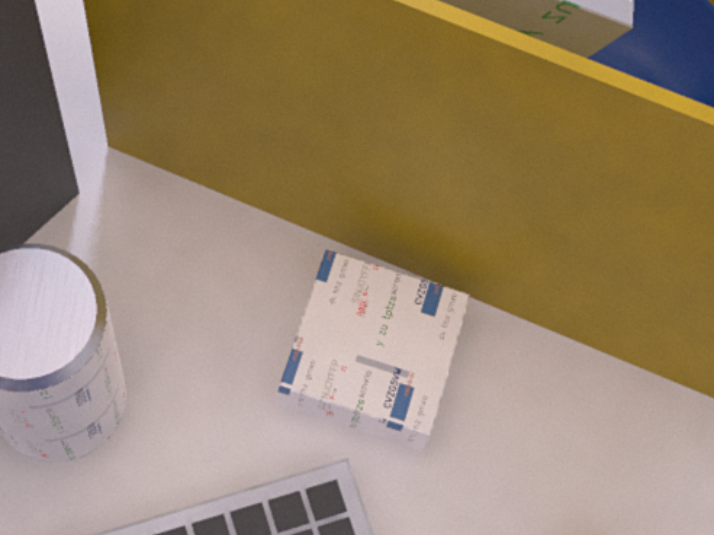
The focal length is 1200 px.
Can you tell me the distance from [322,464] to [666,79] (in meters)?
0.301

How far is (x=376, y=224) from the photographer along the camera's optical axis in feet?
2.027

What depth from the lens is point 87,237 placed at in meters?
0.640

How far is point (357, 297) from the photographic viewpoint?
24.01 inches

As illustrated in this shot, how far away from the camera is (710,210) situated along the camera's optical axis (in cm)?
49.4

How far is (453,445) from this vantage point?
61.5cm

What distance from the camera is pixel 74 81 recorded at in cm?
67.7

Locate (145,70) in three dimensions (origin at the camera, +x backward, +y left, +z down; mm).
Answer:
(-572, 101, -95)

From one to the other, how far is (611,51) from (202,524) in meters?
0.361

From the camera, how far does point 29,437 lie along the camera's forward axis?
1.792 feet

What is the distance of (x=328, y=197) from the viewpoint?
613mm

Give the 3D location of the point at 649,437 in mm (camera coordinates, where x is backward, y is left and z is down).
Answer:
(-628, -151, 88)

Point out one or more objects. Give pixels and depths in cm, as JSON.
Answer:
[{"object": "box", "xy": [373, 350], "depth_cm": 59.9}, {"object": "can", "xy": [39, 350], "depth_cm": 48.6}]
